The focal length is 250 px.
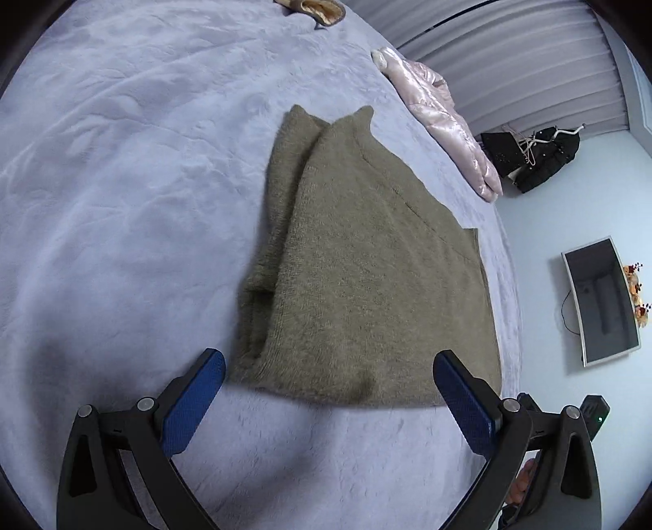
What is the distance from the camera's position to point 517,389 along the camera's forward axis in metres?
0.505

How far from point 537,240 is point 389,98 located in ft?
5.342

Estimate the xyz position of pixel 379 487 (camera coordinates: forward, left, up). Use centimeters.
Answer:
(13.8, -3.9, -15.7)

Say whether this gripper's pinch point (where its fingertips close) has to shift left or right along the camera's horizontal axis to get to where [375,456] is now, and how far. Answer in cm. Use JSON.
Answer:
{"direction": "right", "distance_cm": 3.4}

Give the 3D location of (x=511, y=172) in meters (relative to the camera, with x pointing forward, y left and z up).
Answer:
(1.359, -1.331, 0.770)

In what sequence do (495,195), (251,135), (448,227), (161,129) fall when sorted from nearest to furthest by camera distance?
(161,129) < (251,135) < (448,227) < (495,195)

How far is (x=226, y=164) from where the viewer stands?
13.1 centimetres

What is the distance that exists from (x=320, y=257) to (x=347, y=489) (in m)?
0.154

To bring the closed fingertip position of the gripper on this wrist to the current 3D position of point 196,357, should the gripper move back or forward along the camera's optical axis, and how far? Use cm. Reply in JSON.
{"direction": "back", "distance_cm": 3.4}

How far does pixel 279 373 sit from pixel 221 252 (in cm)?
6.6

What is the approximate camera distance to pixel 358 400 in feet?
0.450

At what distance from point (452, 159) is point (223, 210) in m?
0.670

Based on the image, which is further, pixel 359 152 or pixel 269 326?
pixel 359 152

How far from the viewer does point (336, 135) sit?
203 mm

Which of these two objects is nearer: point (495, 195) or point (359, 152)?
point (359, 152)

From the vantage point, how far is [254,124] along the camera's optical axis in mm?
153

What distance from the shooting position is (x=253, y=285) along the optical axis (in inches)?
4.73

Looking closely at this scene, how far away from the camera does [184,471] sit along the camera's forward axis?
0.071 metres

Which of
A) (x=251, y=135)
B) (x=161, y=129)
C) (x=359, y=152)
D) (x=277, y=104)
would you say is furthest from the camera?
(x=359, y=152)

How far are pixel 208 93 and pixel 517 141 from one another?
2226mm

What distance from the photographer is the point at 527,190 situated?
1.430 metres

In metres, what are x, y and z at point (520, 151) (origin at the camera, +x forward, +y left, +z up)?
(1.278, -1.419, 0.935)

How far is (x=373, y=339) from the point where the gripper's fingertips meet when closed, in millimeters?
46

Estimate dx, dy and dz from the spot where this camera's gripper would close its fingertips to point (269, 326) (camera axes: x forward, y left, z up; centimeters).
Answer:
(-1.7, 2.7, 1.2)

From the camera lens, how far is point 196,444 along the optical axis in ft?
0.264

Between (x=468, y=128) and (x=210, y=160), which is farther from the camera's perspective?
(x=468, y=128)

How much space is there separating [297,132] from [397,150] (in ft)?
0.654
